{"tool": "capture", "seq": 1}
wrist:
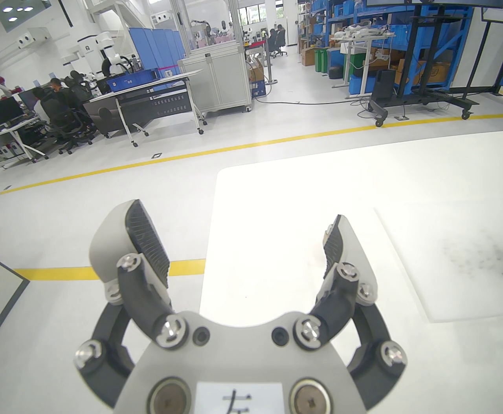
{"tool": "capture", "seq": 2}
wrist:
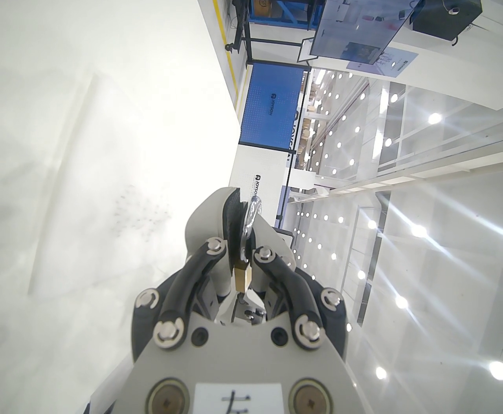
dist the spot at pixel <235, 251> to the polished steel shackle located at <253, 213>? Approximately 0.03m.
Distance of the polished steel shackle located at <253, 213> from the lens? Its depth is about 0.12m.
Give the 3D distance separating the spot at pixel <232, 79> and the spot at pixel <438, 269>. About 4.75m apart.
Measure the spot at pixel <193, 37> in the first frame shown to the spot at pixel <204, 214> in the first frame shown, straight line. Just about 2.77m.
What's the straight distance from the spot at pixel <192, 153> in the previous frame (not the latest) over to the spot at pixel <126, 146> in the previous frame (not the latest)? Best guess: 1.39m.
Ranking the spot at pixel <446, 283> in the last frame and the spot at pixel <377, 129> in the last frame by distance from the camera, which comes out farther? The spot at pixel <377, 129> in the last frame.
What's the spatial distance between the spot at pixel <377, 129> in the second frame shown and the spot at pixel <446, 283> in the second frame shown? The distance is about 3.51m.
